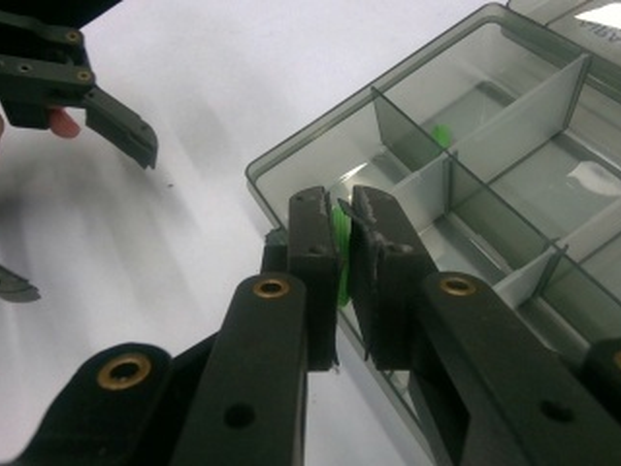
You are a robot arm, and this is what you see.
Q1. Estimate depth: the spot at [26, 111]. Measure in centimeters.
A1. 18.9

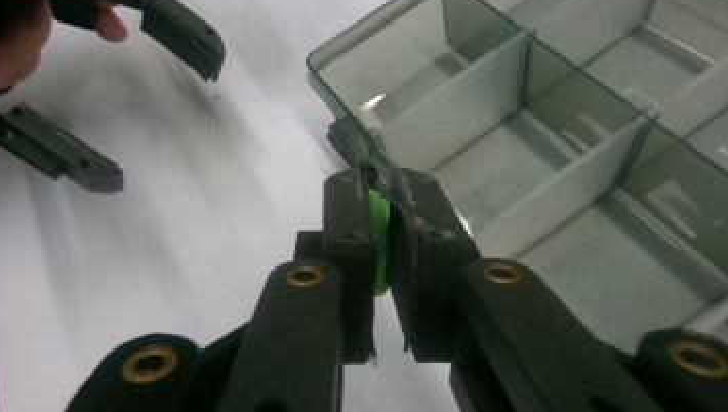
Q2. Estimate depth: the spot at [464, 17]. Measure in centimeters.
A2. 18.0

